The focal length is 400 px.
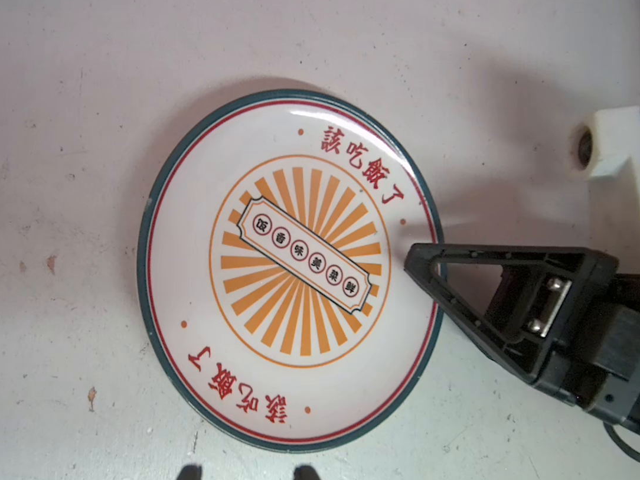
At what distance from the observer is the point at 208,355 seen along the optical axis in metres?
0.20

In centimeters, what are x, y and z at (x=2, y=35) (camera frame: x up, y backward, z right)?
(9.1, -16.9, -15.1)

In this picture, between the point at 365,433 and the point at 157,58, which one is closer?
the point at 157,58

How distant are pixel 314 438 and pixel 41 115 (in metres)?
0.21

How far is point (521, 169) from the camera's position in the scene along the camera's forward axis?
32.3 cm

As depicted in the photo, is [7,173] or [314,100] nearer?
[7,173]

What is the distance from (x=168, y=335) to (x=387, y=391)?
0.14 meters

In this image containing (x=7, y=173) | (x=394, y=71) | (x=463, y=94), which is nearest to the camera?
(x=7, y=173)

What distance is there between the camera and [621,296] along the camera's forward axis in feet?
0.70

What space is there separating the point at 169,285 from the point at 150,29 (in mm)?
128

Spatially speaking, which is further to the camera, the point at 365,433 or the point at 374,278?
the point at 374,278

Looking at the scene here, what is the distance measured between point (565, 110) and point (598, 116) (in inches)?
5.00

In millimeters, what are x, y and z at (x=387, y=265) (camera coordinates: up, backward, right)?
(-16, -257, 39)

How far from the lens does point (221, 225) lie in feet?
0.69

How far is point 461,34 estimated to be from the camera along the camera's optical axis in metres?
0.31

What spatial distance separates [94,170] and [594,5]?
41.2cm

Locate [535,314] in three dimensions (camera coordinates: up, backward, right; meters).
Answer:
(-0.038, -0.231, 0.110)

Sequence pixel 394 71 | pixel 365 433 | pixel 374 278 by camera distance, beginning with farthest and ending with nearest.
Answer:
pixel 394 71 > pixel 374 278 > pixel 365 433

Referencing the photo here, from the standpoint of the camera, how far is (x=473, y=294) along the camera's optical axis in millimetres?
289

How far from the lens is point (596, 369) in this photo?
20.4 centimetres

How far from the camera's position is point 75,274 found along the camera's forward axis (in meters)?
0.17

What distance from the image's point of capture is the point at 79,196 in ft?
0.58

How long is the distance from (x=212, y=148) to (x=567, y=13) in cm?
31.6
